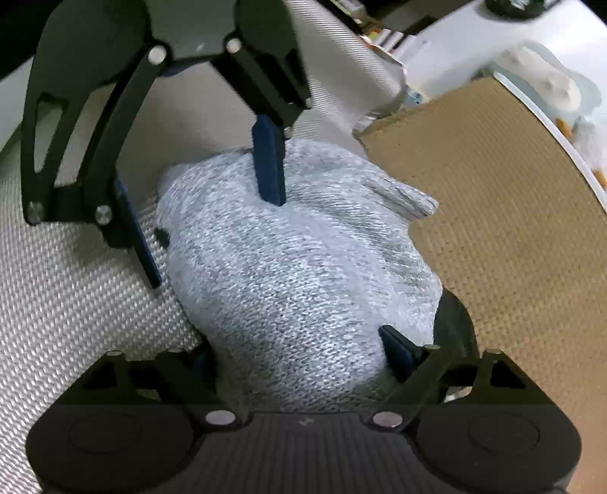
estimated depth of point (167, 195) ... 16.1cm.
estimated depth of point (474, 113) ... 49.9cm.
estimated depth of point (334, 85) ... 51.0cm.
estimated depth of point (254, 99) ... 13.6cm.
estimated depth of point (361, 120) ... 60.4cm.
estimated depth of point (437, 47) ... 58.9cm.
